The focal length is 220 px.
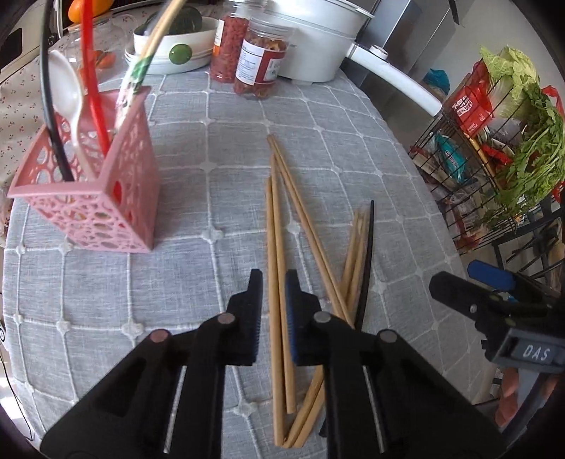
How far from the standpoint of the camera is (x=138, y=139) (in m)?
0.10

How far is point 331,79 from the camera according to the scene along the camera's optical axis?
14.22 inches

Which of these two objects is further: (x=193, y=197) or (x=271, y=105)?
(x=271, y=105)

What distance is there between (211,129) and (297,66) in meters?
0.19

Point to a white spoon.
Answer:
(67,88)

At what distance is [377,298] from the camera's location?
0.18 meters

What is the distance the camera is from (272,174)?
0.688 ft

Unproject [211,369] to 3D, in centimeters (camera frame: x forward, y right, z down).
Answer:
(5.2, -1.9, 4.4)

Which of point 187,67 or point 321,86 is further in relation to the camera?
point 321,86

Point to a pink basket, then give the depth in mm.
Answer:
(116, 198), 83 mm

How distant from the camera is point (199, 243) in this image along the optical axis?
0.16m

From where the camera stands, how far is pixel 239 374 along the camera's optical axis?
125 millimetres

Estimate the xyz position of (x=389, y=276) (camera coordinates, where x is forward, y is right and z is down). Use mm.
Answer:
(194, 119, 55)

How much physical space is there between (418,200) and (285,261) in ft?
0.75

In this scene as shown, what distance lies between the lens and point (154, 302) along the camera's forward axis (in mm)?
134

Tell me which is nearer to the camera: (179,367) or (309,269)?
(179,367)

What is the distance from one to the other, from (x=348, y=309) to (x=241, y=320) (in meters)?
0.12

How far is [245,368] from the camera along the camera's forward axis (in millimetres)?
128

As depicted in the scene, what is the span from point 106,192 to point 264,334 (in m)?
0.14

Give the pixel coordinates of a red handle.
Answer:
(93, 88)
